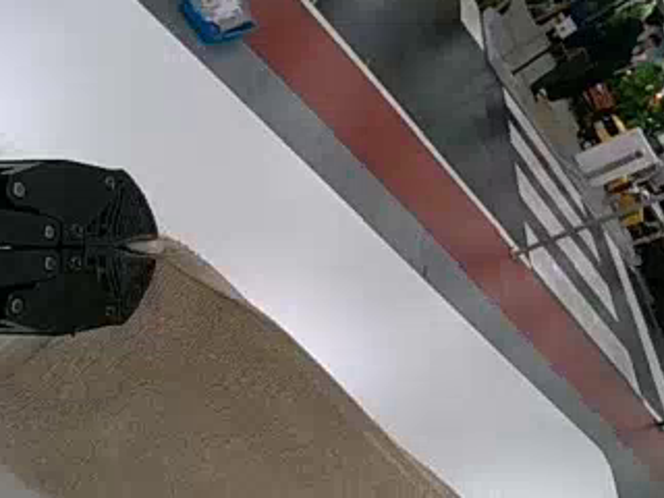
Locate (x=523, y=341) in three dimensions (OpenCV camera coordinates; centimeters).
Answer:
(125.1, 60.5, 301.7)

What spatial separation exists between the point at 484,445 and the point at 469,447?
0.035 metres

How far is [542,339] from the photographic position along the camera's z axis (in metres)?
3.293

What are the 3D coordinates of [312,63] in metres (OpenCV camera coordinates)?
(-0.111, -1.014, 2.440)

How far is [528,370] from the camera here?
9.409ft

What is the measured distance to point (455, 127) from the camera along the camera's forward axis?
3.882 m

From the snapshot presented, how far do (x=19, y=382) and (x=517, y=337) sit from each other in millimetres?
3070

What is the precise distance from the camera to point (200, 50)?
176.6 centimetres

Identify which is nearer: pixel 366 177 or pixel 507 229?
pixel 366 177

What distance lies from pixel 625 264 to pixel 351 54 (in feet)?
21.175

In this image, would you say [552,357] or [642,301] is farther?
[642,301]

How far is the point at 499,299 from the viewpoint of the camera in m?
2.992

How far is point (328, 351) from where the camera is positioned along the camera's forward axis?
44.3 centimetres

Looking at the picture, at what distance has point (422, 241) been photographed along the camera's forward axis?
251.2 centimetres

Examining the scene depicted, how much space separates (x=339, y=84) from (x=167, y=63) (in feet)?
7.510

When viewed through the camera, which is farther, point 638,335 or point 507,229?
point 638,335

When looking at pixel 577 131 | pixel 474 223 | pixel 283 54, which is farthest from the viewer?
pixel 577 131

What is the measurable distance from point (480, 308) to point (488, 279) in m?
0.371

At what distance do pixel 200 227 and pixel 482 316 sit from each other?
2.554 meters

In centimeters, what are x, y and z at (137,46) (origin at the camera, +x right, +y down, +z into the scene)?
(-18.4, -19.2, 41.2)

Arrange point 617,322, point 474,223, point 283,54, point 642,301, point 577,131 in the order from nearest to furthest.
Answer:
point 283,54, point 474,223, point 617,322, point 642,301, point 577,131

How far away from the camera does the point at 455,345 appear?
0.621m

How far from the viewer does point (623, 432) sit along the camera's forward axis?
3.826m
